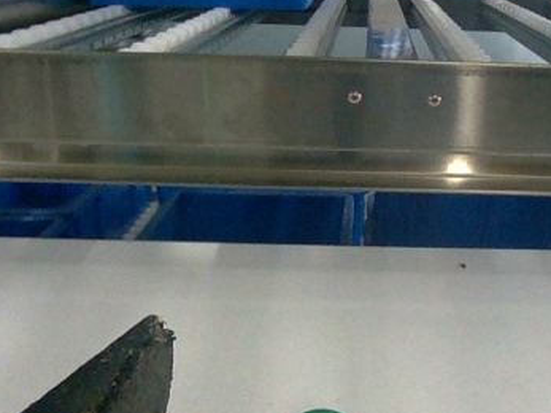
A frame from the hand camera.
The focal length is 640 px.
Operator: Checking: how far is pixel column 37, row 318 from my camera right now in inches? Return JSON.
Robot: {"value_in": 19.2}
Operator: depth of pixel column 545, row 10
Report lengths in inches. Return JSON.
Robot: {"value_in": 48.6}
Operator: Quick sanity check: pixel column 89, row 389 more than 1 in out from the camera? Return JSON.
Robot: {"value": true}
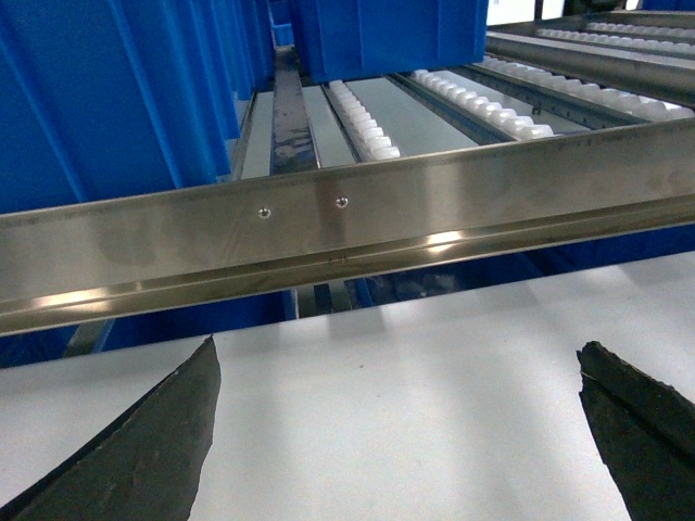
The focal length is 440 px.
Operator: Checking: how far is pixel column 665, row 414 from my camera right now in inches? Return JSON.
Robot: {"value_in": 3.0}
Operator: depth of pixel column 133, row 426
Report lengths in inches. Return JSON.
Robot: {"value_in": 2.9}
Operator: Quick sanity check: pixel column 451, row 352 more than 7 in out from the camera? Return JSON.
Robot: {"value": true}
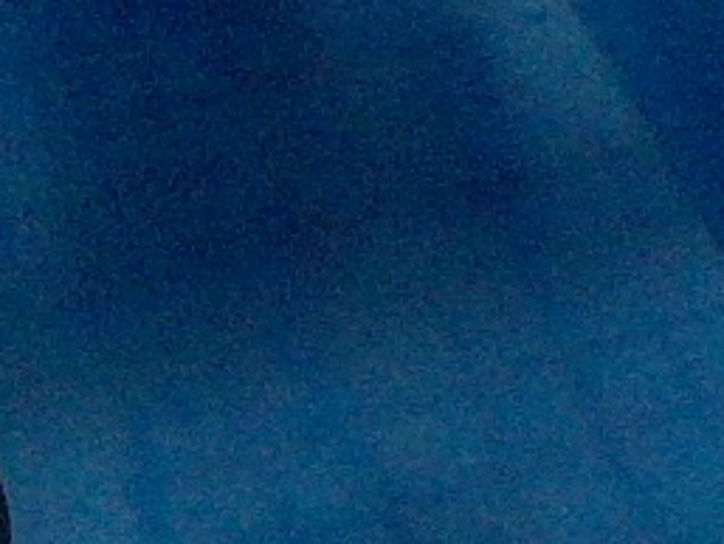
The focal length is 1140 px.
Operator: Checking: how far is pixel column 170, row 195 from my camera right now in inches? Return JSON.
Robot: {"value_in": 14.3}
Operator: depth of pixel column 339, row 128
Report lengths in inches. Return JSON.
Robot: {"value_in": 14.9}
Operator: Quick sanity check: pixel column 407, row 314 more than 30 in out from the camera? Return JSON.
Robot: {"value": false}
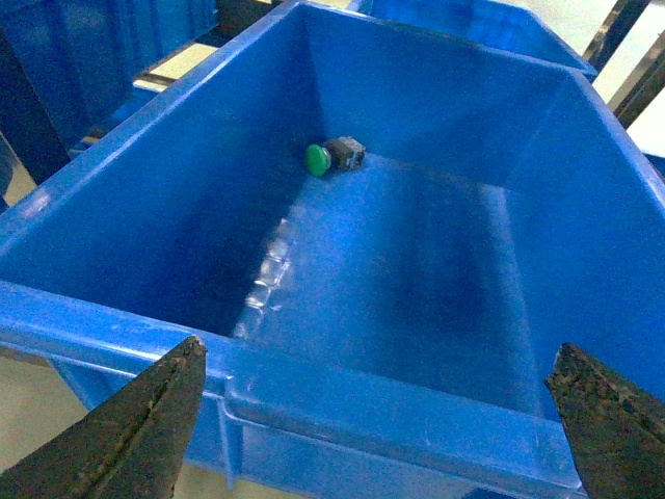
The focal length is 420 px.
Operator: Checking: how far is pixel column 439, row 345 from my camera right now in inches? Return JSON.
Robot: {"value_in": 15.1}
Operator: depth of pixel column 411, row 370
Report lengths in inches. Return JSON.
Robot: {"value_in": 14.1}
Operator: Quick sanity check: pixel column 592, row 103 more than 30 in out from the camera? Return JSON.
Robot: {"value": false}
